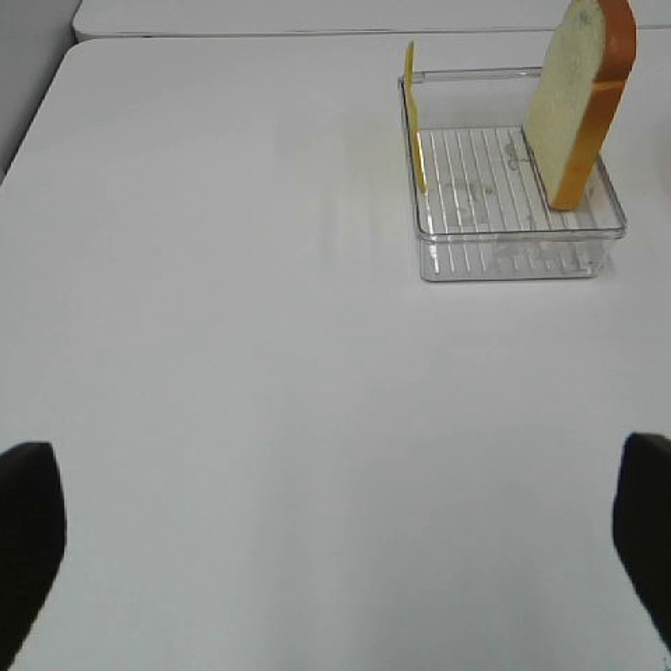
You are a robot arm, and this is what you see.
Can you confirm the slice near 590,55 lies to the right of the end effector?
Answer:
yes
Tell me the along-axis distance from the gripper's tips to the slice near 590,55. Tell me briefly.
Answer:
The gripper's remaining advance to be level with the slice near 590,55 is 14.6in.
